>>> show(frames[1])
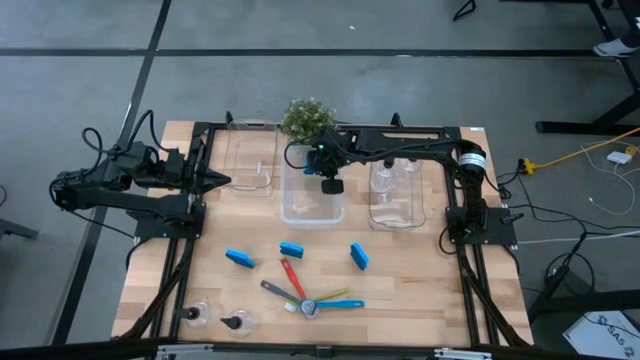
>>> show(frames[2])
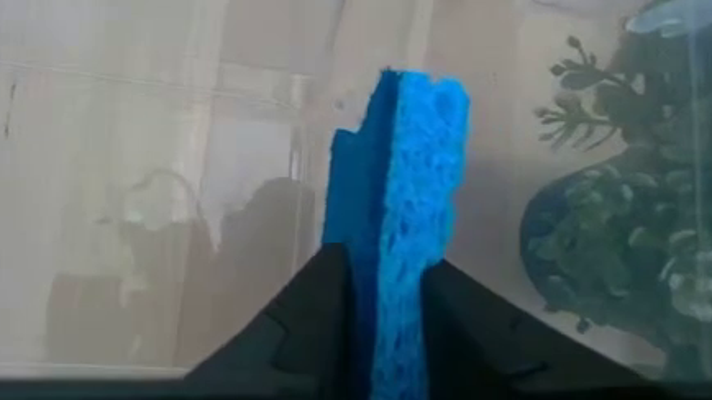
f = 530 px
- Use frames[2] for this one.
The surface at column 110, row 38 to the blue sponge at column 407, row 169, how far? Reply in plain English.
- Just about 16.3 cm.
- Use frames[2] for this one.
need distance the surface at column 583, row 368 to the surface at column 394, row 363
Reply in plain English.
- Close to 3.0 cm.
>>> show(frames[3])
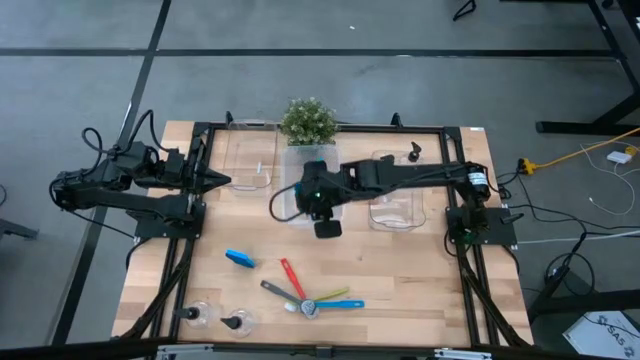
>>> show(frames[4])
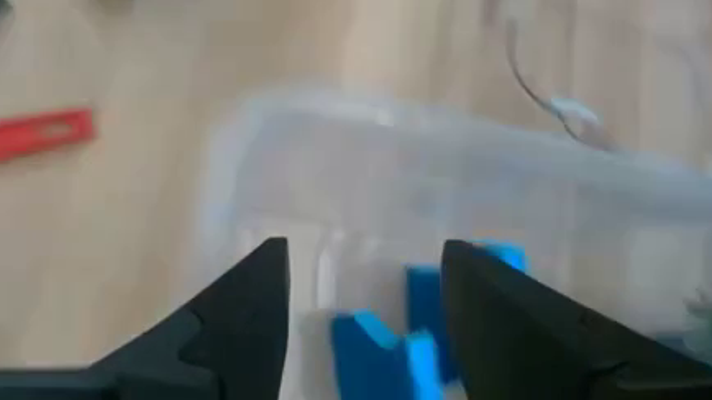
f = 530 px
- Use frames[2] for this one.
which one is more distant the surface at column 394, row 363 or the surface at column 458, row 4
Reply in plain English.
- I think the surface at column 458, row 4.
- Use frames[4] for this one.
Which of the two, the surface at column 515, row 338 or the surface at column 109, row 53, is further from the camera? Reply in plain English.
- The surface at column 109, row 53 is further.
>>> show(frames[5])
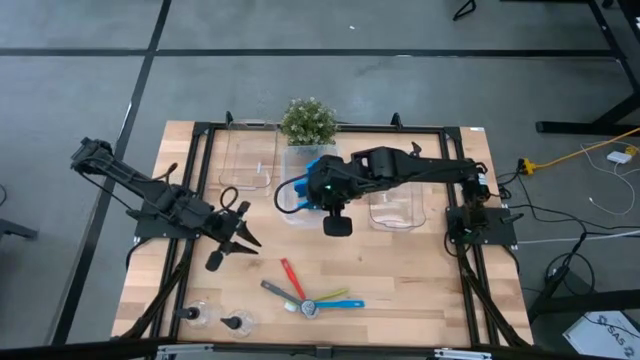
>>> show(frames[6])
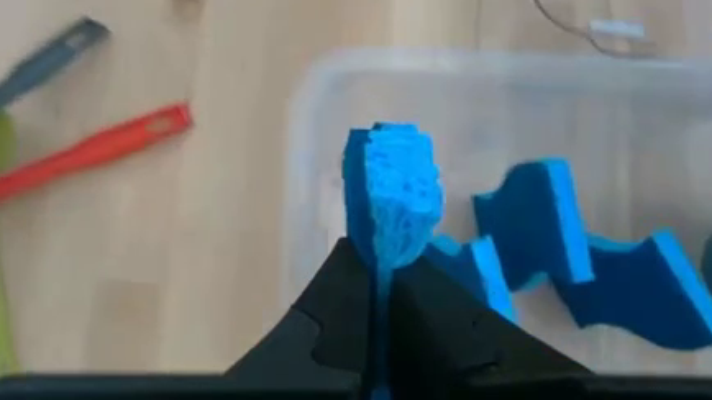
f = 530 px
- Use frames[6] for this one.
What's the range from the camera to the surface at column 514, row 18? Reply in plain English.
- It's about 42.4 cm away.
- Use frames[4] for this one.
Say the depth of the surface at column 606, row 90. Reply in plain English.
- Maybe 41.8 cm.
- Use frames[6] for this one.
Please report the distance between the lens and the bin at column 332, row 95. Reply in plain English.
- The bin at column 332, row 95 sits about 24.4 cm away.
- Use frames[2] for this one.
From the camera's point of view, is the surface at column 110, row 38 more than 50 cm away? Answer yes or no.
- no
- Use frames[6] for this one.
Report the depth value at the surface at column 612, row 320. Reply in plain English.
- The surface at column 612, row 320 sits about 34.7 cm away.
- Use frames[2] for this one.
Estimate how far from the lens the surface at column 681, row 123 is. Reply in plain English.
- Its depth is about 11.1 cm.
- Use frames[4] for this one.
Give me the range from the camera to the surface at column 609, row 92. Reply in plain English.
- It's 41.9 cm away.
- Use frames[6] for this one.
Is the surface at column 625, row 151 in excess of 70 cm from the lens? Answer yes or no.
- no
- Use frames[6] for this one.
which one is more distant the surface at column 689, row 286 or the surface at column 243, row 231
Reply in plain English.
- The surface at column 243, row 231.
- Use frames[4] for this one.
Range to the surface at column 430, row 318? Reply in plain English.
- It's about 31.5 cm away.
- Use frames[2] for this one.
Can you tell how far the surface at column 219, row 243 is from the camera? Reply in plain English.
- The camera is 20.8 cm from the surface at column 219, row 243.
